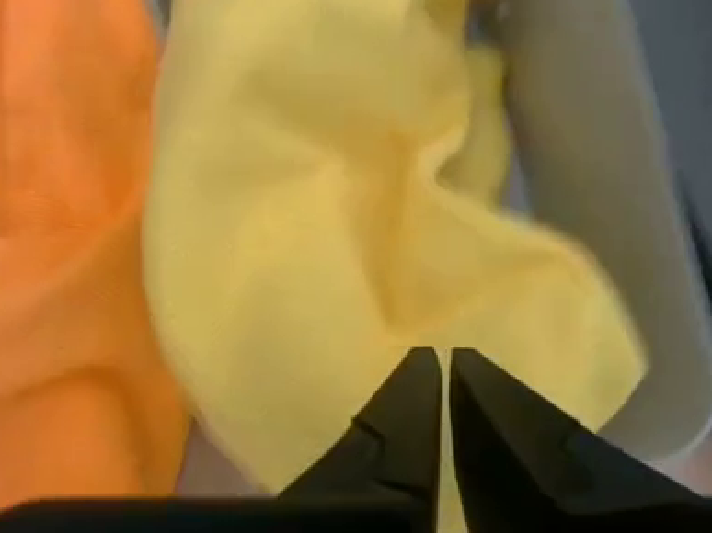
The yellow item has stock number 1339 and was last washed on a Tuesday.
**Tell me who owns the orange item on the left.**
I can't tell who owns it from the photo.

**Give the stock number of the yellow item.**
1339

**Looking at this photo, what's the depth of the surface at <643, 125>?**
0.174 m

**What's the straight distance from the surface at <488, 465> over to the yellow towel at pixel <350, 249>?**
0.078 m

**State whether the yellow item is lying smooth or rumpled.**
Rumpled

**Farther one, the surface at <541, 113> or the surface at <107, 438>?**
the surface at <541, 113>

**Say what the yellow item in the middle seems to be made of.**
Soft fabric

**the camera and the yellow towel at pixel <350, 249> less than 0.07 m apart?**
no

